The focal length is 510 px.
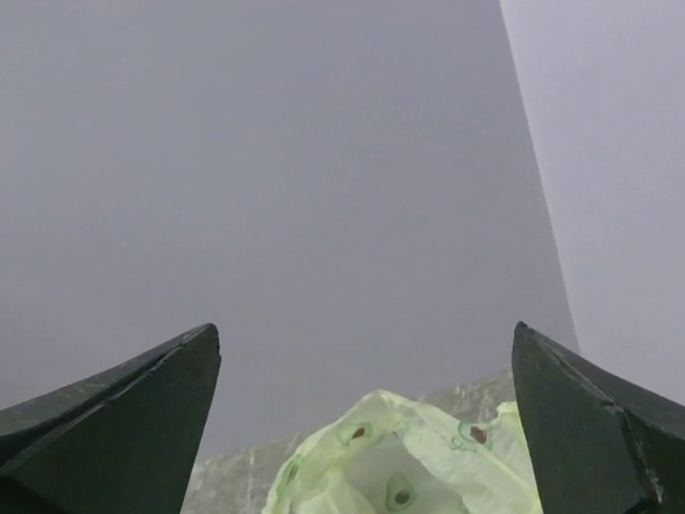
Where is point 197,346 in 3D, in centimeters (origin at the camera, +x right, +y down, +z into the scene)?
(-3.7, 2.3, 13.4)

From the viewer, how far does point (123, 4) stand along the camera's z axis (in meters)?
0.756

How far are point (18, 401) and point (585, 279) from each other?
3.361 feet

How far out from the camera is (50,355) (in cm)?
95.1

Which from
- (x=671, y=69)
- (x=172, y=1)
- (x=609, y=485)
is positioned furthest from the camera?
(x=172, y=1)

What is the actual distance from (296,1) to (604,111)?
1.496 feet

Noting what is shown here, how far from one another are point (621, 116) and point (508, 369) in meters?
0.541

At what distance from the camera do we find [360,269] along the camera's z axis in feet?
2.870

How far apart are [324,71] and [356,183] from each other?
0.175 meters

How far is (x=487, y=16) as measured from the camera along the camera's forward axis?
74.8cm

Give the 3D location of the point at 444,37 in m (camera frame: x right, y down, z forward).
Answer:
(0.152, -0.326, 0.758)

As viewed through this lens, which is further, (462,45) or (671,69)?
(462,45)

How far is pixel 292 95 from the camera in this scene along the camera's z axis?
791mm

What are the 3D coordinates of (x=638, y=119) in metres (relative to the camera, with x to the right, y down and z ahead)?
(0.284, -0.132, 0.472)

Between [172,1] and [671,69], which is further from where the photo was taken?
[172,1]

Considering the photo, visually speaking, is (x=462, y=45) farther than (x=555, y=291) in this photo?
No

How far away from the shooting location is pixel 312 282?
0.885 m

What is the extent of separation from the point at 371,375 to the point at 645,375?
462 mm

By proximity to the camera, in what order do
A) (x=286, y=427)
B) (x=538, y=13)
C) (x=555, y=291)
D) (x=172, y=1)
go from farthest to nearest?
(x=286, y=427) → (x=555, y=291) → (x=172, y=1) → (x=538, y=13)

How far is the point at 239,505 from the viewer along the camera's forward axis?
2.720ft

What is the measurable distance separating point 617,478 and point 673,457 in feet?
0.059

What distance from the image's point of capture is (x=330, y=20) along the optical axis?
754 mm

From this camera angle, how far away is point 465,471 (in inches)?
20.37
